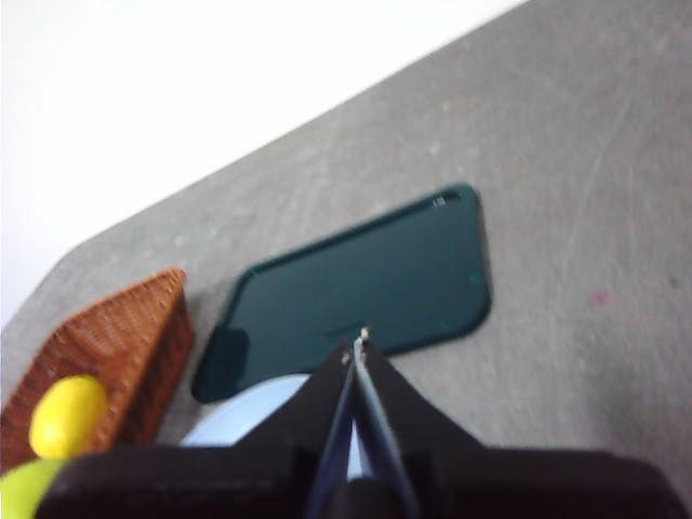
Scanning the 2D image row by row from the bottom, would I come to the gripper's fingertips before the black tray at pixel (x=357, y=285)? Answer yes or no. Yes
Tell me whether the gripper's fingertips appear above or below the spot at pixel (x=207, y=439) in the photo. Above
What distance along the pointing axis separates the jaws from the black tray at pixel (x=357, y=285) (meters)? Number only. 0.257
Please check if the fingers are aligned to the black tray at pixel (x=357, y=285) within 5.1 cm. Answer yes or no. No
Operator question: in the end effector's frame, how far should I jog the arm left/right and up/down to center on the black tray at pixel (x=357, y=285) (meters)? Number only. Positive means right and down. 0.002, 0.093
